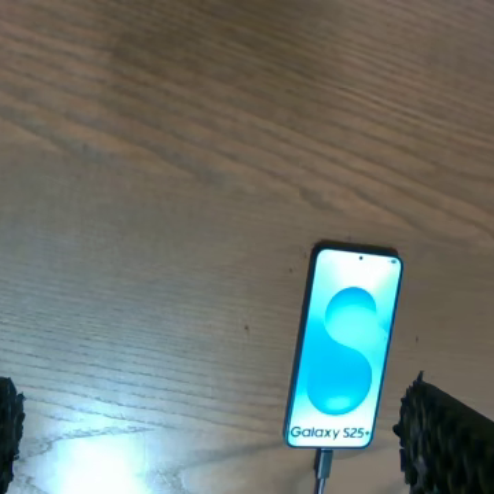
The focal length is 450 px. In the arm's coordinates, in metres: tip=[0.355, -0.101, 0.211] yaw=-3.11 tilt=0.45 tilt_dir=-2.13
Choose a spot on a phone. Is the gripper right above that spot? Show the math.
Phone: pixel (353, 283)
Where the gripper would land: (129, 270)
Offset right in the picture: about 0.165 m
Offset up in the picture: about -0.013 m
Picture right, in the arm's axes = (cos(yaw), sin(yaw)) = (cos(-3.11), sin(-3.11)) = (-1.000, -0.032)
Picture up, in the arm's axes = (-sin(yaw), cos(yaw)) = (0.032, -1.000)
Move = offset right * picture right + offset up * picture up = 0.165 * (-1.000, -0.032) + (-0.013) * (0.032, -1.000) = (-0.165, 0.008) m
Target = tip + move = (0.355, -0.101) + (-0.165, 0.008) = (0.190, -0.093) m
Distance to move = sqrt((-0.165)^2 + 0.008^2) = 0.165 m
Lined up (within 0.02 m)? 0.165 >= 0.02, so no
